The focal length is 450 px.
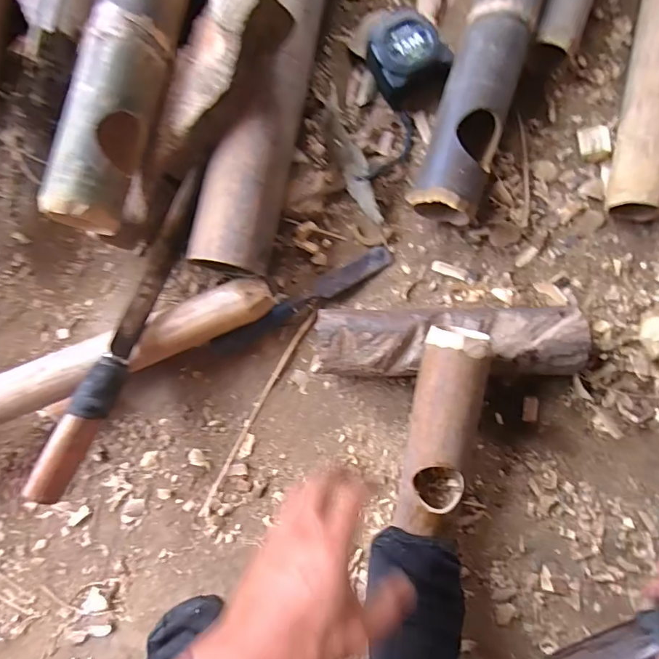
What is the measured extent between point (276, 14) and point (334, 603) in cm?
45.7

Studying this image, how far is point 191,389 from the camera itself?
1.682ft

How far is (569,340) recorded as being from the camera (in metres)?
0.458

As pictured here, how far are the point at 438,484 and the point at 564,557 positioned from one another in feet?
0.550

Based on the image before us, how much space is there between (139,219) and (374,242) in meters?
0.259

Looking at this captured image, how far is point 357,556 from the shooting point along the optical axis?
0.493 m

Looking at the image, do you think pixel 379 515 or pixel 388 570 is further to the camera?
pixel 379 515

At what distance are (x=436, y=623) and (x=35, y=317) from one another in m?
0.539

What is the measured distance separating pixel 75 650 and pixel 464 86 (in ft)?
2.417

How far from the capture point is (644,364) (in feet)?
1.631

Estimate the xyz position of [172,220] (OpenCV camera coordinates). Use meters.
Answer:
(-0.158, -0.109, 0.453)

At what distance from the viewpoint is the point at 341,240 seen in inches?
21.03

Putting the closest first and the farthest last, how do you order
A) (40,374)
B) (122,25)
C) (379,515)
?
1. (122,25)
2. (40,374)
3. (379,515)

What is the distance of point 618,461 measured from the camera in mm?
506

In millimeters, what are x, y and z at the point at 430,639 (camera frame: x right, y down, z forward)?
(89, 275, 406)

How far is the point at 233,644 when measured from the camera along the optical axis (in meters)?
0.264

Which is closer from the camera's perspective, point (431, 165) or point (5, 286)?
point (431, 165)

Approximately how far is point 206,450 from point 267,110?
0.370 meters

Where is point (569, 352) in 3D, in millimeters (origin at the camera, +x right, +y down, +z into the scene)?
(243, 23, 462)

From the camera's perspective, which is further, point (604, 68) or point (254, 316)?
point (604, 68)

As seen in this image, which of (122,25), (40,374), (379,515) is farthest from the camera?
(379,515)

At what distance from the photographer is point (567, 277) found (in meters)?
0.510

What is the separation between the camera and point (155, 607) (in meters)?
0.506
